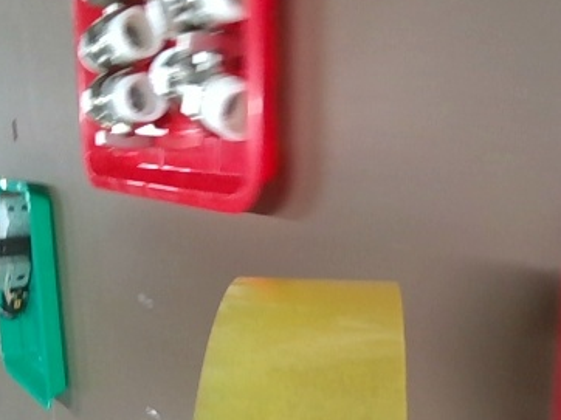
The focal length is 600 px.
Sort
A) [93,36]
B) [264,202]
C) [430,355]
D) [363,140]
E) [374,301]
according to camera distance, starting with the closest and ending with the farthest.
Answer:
[374,301] → [430,355] → [363,140] → [264,202] → [93,36]

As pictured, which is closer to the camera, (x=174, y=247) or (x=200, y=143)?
(x=200, y=143)

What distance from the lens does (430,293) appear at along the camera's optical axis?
0.333 metres

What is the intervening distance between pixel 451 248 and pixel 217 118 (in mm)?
190

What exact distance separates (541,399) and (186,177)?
347 millimetres

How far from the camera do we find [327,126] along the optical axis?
39.4 centimetres

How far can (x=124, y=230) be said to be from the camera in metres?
0.676

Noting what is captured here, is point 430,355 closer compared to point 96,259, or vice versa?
point 430,355

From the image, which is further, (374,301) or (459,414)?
(459,414)

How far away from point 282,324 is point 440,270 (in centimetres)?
19.6

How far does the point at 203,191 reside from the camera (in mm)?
478

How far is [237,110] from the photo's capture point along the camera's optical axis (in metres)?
0.426

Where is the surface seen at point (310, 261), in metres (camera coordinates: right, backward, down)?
(0.022, -0.420, 0.036)

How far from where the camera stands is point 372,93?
360 millimetres

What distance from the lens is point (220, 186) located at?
1.544 feet

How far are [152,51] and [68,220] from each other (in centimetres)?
36.1

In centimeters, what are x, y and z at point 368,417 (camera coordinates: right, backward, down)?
(1.9, -13.0, 4.6)

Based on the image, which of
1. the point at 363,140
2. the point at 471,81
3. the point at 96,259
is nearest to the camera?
the point at 471,81

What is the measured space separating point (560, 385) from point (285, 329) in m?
0.188

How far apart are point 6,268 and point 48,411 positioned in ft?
0.801

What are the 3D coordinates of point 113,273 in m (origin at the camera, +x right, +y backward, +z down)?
(-0.191, -0.713, 0.075)

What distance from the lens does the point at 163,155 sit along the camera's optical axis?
1.899 feet

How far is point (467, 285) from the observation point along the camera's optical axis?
31.2 cm
